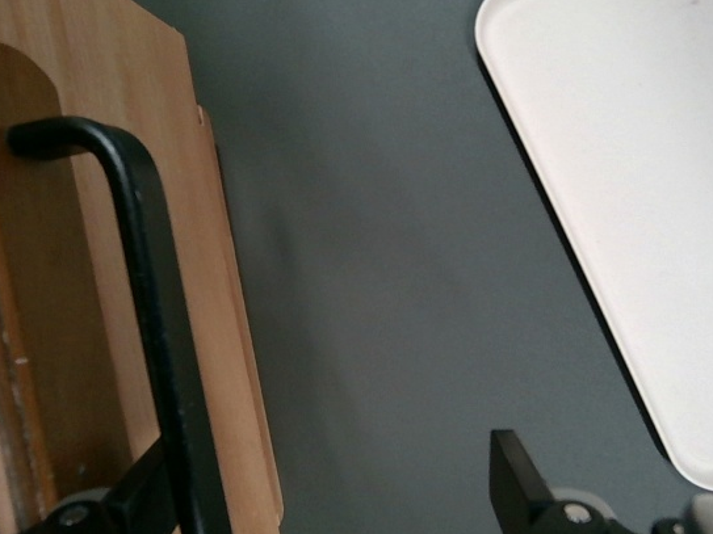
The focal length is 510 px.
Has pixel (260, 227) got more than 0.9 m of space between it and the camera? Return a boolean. false
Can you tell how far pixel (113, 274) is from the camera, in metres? The depth is 0.168 m.
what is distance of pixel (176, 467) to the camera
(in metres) Approximately 0.118 m.
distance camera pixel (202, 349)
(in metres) The depth is 0.207 m.
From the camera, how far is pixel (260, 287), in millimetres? It's roughly 407 mm from the lens.
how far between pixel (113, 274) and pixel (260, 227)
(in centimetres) Looks like 23.7 cm.
